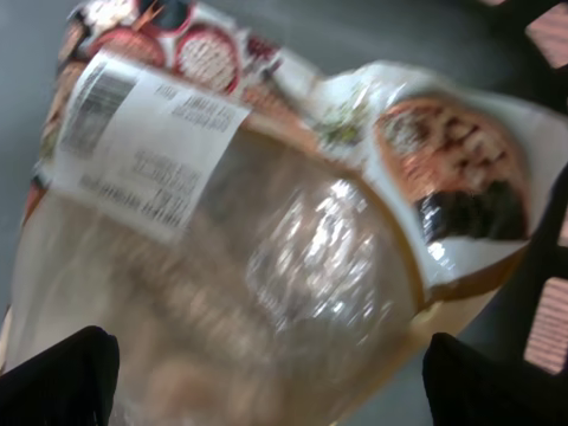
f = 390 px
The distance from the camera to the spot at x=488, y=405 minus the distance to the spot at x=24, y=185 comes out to -0.054 metres.
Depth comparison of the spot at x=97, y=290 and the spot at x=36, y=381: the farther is the spot at x=97, y=290.
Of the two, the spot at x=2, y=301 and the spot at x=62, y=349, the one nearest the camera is the spot at x=62, y=349.
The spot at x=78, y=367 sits 0.079 metres from the camera.
